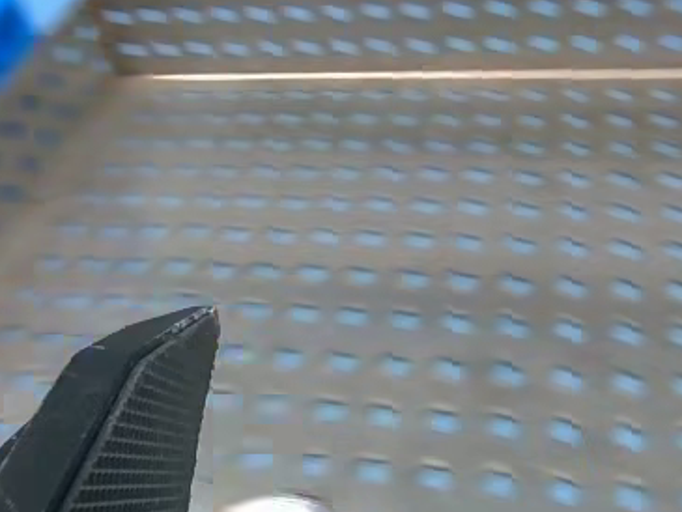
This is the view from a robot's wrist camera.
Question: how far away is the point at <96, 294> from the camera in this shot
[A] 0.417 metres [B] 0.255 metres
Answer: B

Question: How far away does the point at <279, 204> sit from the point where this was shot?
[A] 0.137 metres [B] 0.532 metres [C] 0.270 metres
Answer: C

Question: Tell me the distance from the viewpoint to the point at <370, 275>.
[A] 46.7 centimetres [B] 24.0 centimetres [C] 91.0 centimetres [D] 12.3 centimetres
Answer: B

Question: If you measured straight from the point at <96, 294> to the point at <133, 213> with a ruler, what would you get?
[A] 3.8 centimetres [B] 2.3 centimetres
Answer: A

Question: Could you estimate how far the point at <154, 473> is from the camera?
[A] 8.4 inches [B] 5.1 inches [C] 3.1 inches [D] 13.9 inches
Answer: C

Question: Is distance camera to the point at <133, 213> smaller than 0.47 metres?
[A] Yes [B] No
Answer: A

